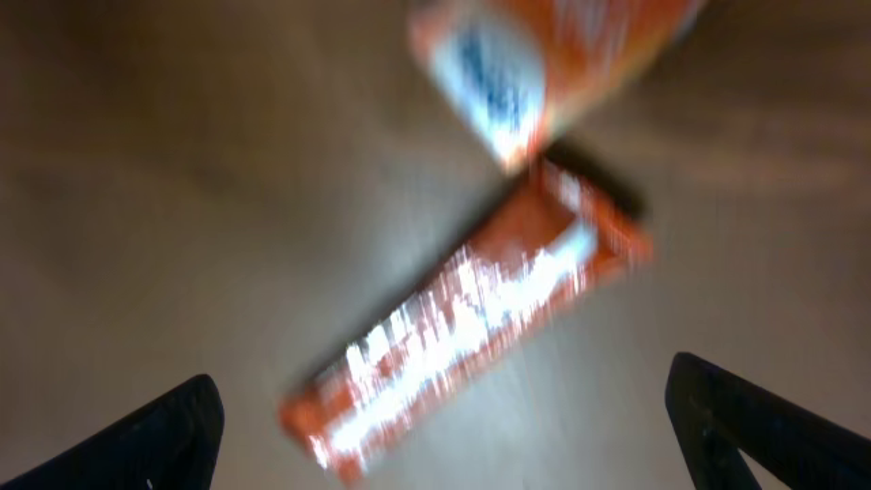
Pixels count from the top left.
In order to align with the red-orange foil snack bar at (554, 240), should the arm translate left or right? right
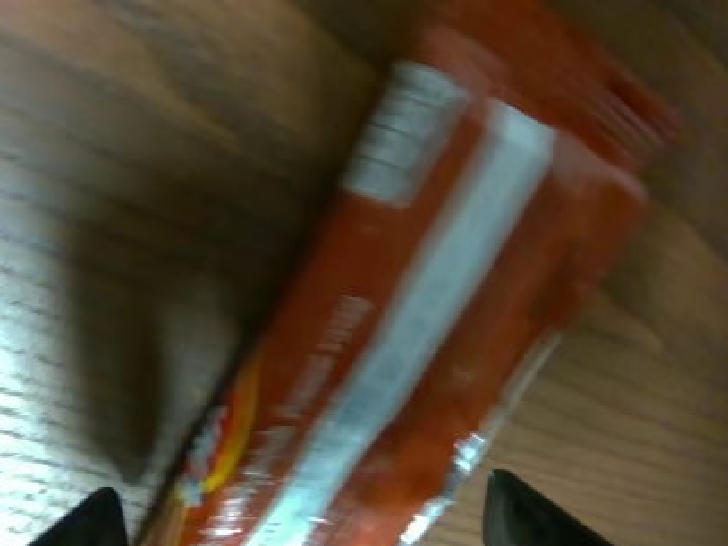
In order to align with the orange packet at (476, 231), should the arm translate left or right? right
